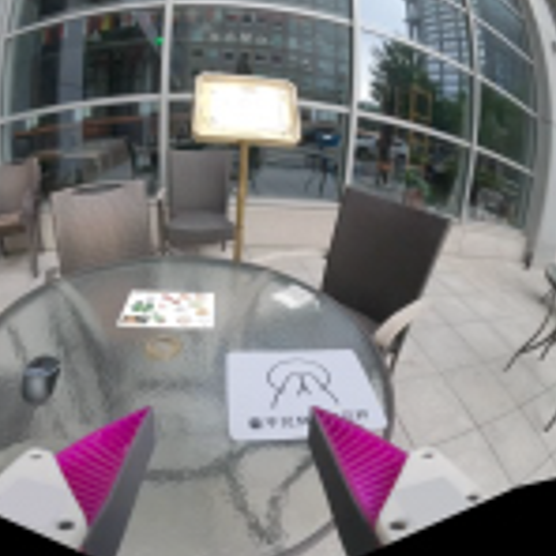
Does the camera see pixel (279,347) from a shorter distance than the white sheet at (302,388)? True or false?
false
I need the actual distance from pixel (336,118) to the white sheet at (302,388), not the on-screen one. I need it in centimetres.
307 cm
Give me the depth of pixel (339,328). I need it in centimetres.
74 cm
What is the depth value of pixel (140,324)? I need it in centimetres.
67 cm
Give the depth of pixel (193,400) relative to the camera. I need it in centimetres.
50 cm
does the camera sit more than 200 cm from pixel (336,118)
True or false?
true
